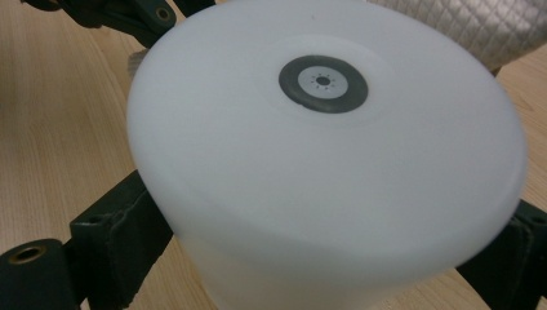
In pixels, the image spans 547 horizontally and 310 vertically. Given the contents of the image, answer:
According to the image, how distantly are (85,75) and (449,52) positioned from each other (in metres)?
0.27

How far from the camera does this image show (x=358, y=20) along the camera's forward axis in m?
0.08

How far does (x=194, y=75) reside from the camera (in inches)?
2.52

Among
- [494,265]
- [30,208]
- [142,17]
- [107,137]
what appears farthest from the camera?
[107,137]

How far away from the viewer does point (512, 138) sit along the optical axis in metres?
0.06

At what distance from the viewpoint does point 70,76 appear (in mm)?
233

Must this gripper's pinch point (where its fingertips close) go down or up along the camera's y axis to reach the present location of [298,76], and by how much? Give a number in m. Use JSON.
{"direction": "up", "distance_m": 0.027}

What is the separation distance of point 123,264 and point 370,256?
0.176ft

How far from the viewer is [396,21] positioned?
0.08m

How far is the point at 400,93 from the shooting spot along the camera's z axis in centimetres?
6.5

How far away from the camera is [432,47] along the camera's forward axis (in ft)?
0.25

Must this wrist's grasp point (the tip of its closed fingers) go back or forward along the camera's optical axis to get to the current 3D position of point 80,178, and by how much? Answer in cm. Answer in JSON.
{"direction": "forward", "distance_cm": 6.4}

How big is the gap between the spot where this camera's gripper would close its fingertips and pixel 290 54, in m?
0.05

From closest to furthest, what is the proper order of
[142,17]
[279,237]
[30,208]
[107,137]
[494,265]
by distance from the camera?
1. [279,237]
2. [494,265]
3. [142,17]
4. [30,208]
5. [107,137]

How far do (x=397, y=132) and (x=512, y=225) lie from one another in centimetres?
3.4

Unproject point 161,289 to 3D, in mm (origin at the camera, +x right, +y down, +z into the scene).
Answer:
(-56, 68, 141)

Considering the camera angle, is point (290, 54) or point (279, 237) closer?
point (279, 237)

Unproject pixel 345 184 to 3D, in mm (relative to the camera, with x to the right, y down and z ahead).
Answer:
(13, 5, 51)

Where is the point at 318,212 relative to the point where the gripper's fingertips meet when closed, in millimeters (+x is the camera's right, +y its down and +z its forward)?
(-1, 2, -64)

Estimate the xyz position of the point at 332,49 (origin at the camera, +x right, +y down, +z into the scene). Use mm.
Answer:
(15, -27, 72)

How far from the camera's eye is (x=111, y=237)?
59mm

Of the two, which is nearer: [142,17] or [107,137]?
[142,17]

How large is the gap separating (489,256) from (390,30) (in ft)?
0.21

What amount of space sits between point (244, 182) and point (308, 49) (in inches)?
1.61

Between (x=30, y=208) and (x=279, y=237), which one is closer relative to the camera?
(x=279, y=237)

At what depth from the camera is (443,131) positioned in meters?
0.06

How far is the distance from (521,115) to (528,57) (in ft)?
0.33
